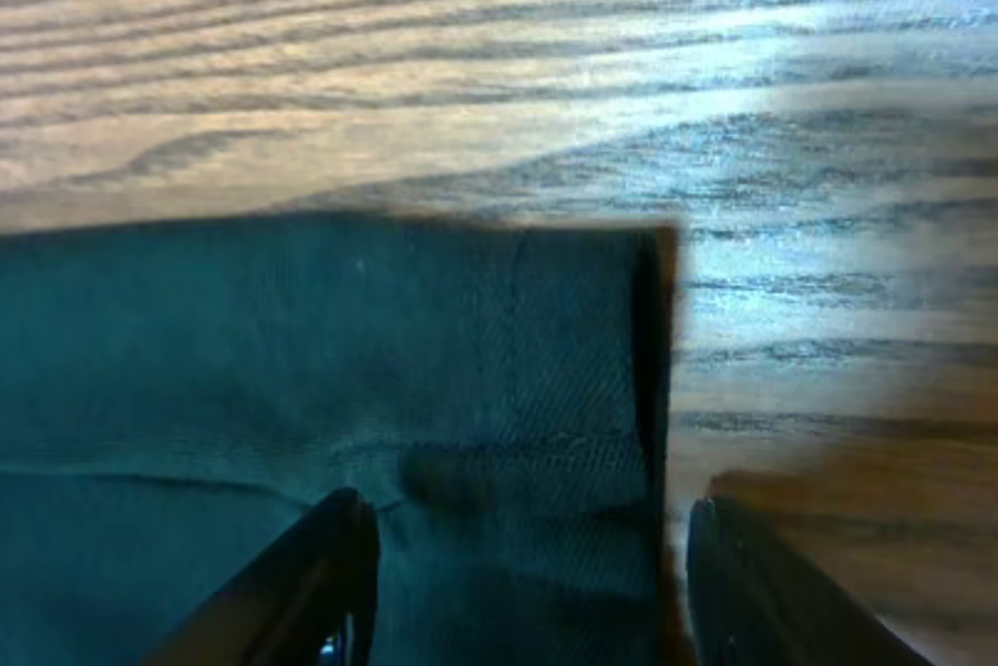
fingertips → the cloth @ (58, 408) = 95 millimetres
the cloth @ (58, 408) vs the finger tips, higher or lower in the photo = higher
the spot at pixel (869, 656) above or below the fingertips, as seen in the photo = below
